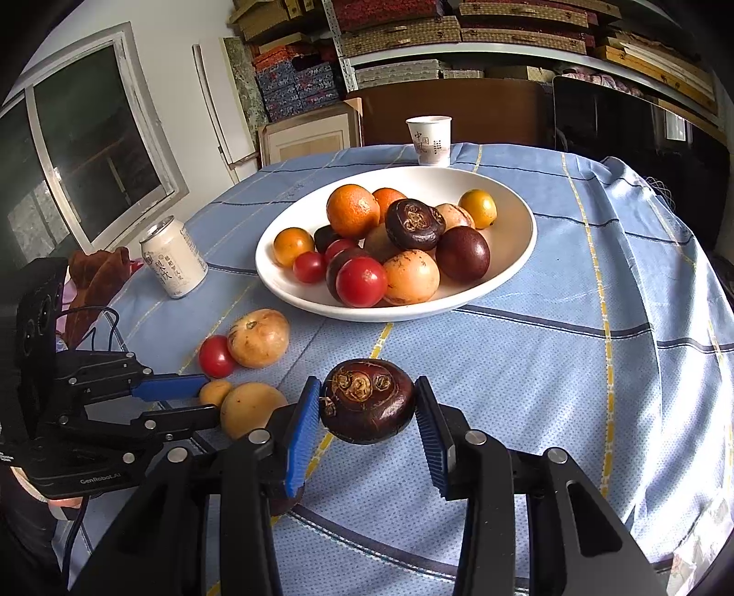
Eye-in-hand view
**Question:** Which has the lower depth value, the dark brown round fruit at x=367, y=404 or the small brown fruit at x=214, y=392?
**Answer:** The dark brown round fruit is the nearer one.

**Question:** Need to know if the white bowl at x=519, y=257 is further from the camera than point x=428, y=106.
**Answer:** nope

**Question:** Which is closer to the camera if you compare point x=315, y=423 and point x=308, y=154?
**Answer:** That would be point x=315, y=423.

**Question:** Let me know the depth of point x=213, y=225. (in mm)
**Answer:** I'd estimate 433 millimeters.

**Question:** Tell me whether point x=361, y=312 is closer to the camera than point x=392, y=415.
**Answer:** nope

